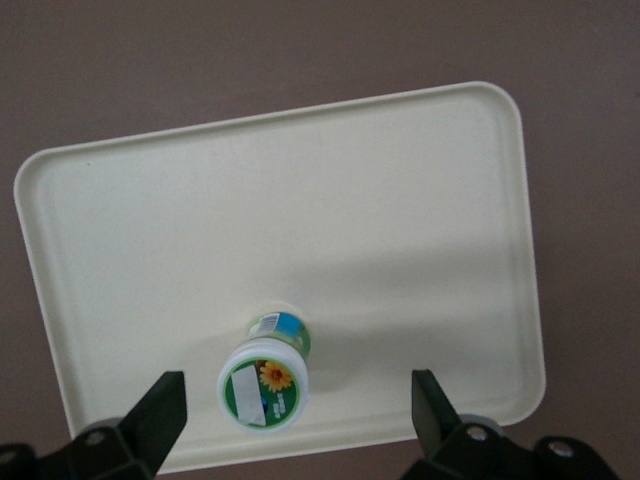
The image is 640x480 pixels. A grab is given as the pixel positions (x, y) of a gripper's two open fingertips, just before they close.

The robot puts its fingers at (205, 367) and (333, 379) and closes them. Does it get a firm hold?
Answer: Yes

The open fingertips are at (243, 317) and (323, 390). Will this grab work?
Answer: Yes

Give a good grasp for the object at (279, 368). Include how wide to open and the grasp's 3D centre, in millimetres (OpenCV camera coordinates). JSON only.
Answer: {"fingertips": [[214, 352], [322, 387]], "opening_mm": 76, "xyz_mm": [-37, 87, 259]}

